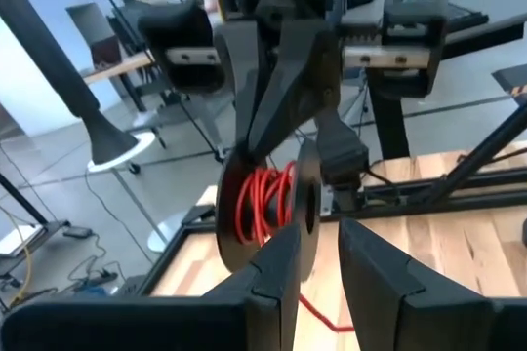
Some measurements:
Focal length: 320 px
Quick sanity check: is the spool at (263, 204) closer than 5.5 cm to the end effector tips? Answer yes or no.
yes
